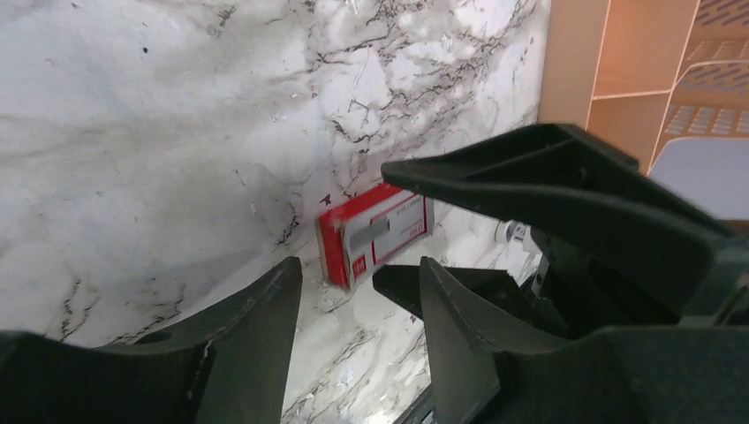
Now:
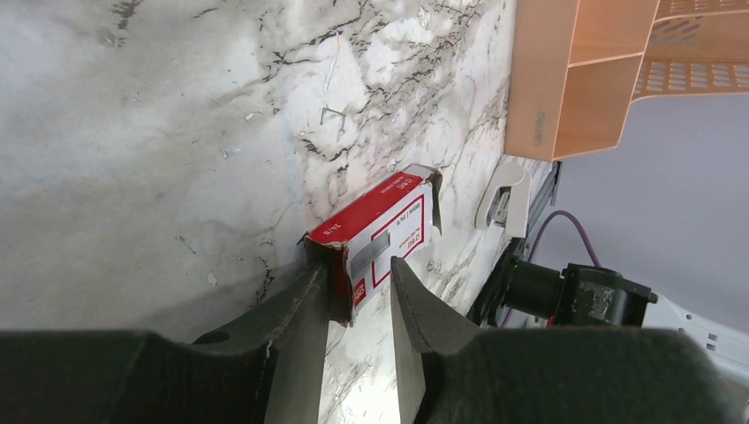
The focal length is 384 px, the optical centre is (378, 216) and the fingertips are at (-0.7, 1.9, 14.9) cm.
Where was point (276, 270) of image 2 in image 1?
[301, 217]
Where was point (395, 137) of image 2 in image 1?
[413, 136]
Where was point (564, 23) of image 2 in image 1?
[588, 59]
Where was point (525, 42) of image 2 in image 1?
[553, 75]
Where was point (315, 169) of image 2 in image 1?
[341, 145]
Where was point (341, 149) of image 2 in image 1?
[364, 135]
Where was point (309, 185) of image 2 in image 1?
[334, 157]
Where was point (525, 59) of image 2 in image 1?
[552, 90]
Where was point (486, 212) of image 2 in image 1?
[506, 227]
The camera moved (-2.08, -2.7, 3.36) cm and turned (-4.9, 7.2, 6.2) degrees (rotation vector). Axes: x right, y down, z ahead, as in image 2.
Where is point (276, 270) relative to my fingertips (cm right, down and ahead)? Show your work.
In image 1: (301, 217)
Lens distortion: small
Without the rotation = (301, 217) rotated by (4.9, -7.2, -6.2) degrees = (248, 195)
Disparity in y = 195 - 270 = -75 px
Pixels from centre = 195 - 216 = -21 px
Depth = (focal length * move down - pixels from centre * move ahead) / disparity = (384 * (-2.7) - (-21) * 3.36) / (-75) = (-1036.8 - (-70.56)) / (-75) = -966.24 / (-75) = 12.9 cm
Right of the camera = (x - centre x) * depth / focal length = (276 - 378) * 12.9 / 384 = -3.4 cm
Down from the camera = (y - centre y) * depth / focal length = (270 - 216) * 12.9 / 384 = 1.8 cm
From the fingertips = (right, down, depth) - fingertips = (-3.4, 1.8, 12.9) - (-0.7, 1.9, 14.9) = (-2.7, -0.1, -2.0) cm
Would closing now pinch that exact spot? maybe
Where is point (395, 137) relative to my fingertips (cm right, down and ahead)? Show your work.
In image 1: (413, 136)
Lens distortion: small
Without the rotation = (413, 136) rotated by (4.9, -7.2, -6.2) degrees = (354, 100)
Disparity in x = 354 - 395 = -41 px
Pixels from centre = 354 - 378 = -24 px
Depth = (focal length * move right - pixels from centre * move ahead) / disparity = (384 * (-2.08) - (-24) * 3.36) / (-41) = (-798.72 - (-80.64)) / (-41) = -718.08 / (-41) = 17.5 cm
Right of the camera = (x - centre x) * depth / focal length = (395 - 378) * 17.5 / 384 = 0.8 cm
Down from the camera = (y - centre y) * depth / focal length = (137 - 216) * 17.5 / 384 = -3.6 cm
From the fingertips = (right, down, depth) - fingertips = (0.8, -3.6, 17.5) - (-0.7, 1.9, 14.9) = (1.5, -5.5, 2.6) cm
Would closing now pinch that exact spot? no
